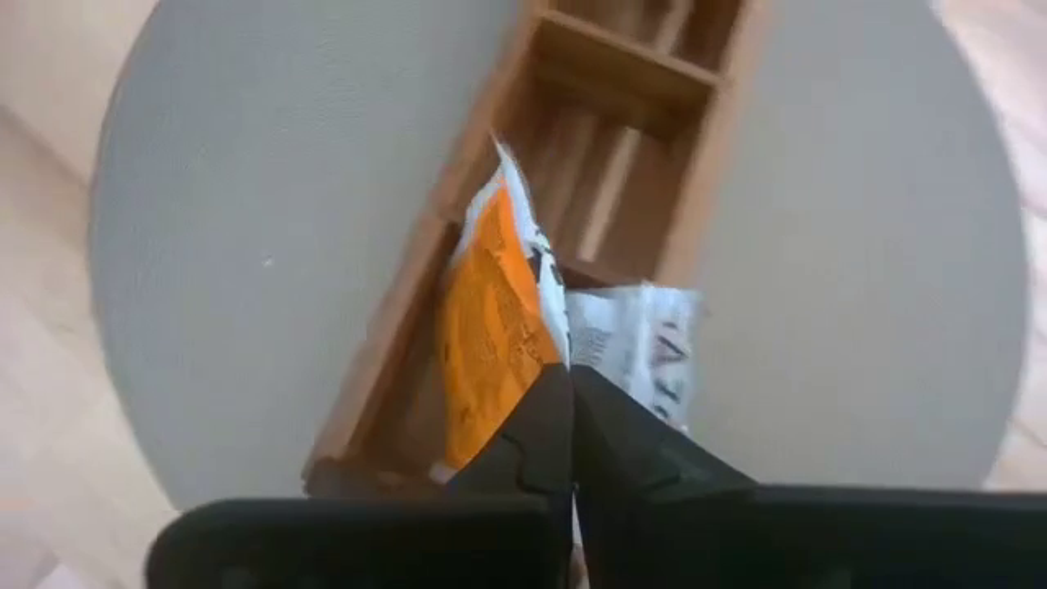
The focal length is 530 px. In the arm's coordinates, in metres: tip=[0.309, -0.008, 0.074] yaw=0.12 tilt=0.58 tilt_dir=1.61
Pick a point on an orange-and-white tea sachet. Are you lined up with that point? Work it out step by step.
Orange-and-white tea sachet: pixel (489, 328)
Where the gripper would land: (533, 399)
Gap right in the picture ≈ -0.017 m
Gap up in the picture ≈ 0.016 m
Picture right, in the arm's axes = (cos(yaw), sin(yaw)) = (cos(0.12), sin(0.12)) = (0.993, 0.120)
Picture up, in the arm's axes = (-sin(yaw), cos(yaw)) = (-0.120, 0.993)
Move = gap right × picture right + gap up × picture up = -0.017 × (0.993, 0.120) + 0.016 × (-0.120, 0.993) = (-0.019, 0.014) m
Target = tip + move = (0.309, -0.008) + (-0.019, 0.014) = (0.290, 0.006) m
Length of the move = √((-0.019)² + 0.014²) = 0.024 m
Lined up (within 0.02 m)? 0.024 ≥ 0.02, so no
